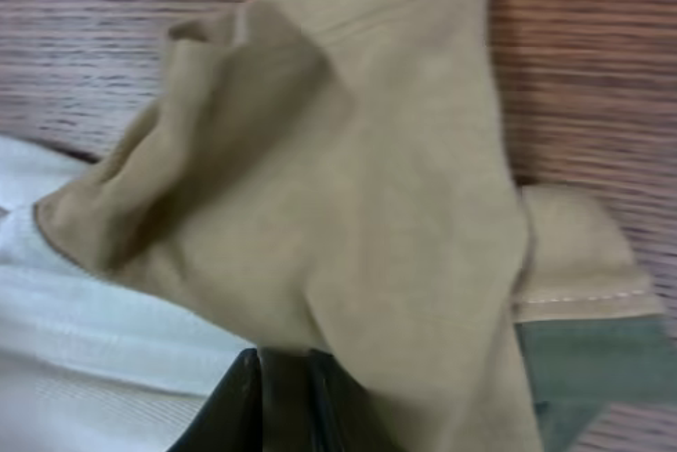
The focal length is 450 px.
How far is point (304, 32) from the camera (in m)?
0.092
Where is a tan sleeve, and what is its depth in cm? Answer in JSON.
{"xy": [585, 282], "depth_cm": 8.7}
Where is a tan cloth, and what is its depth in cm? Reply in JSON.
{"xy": [296, 202], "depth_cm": 9.7}
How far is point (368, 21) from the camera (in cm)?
8.9
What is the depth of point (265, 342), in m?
0.098
